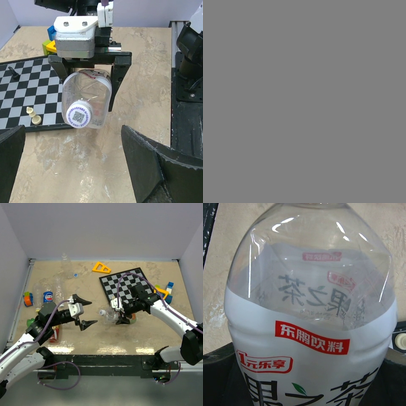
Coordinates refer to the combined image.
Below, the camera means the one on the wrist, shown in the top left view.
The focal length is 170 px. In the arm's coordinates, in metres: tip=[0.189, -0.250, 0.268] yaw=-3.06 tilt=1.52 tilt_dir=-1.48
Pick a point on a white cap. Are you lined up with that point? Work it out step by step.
White cap: at (79, 115)
Going straight down, the gripper lands at: (100, 189)
Error right in the picture ≈ 0.001 m
Error up in the picture ≈ 0.034 m
Picture right, in the arm's axes = (cos(yaw), sin(yaw)) = (cos(-3.06), sin(-3.06)) = (-0.997, -0.082)
Picture up, in the arm's axes = (-sin(yaw), cos(yaw)) = (0.082, -0.997)
Move = error right × picture right + error up × picture up = 0.001 × (-0.997, -0.082) + 0.034 × (0.082, -0.997) = (0.002, -0.034) m
Goal = tip + move = (0.189, -0.250) + (0.002, -0.034) = (0.191, -0.284) m
Length of the move = √(0.002² + (-0.034)²) = 0.034 m
Lined up (within 0.02 m)? 0.034 ≥ 0.02, so no
